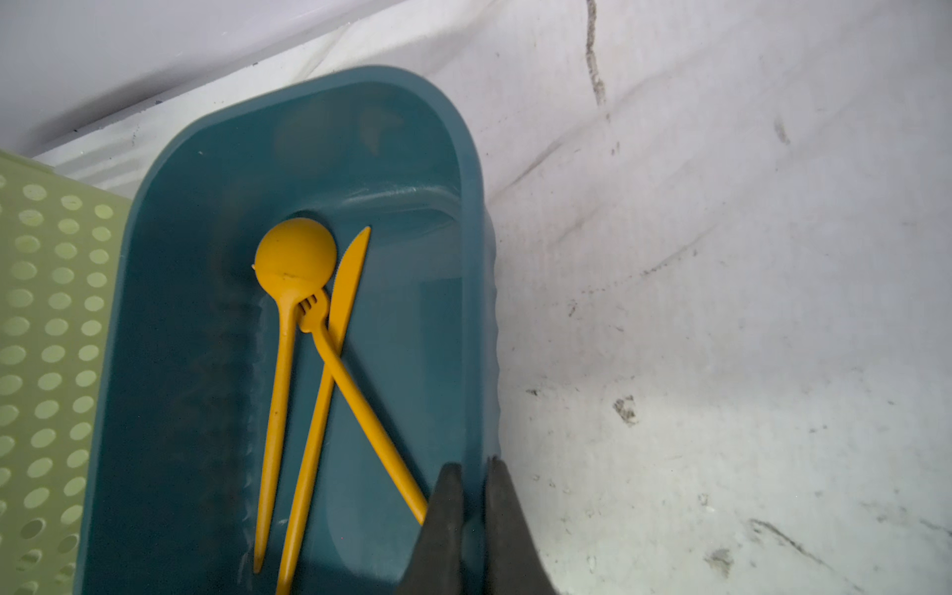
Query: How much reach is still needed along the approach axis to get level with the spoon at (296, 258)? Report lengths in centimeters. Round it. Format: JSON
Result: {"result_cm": 10}
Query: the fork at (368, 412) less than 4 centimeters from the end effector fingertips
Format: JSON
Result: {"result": false}
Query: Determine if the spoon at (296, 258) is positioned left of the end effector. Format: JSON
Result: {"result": true}
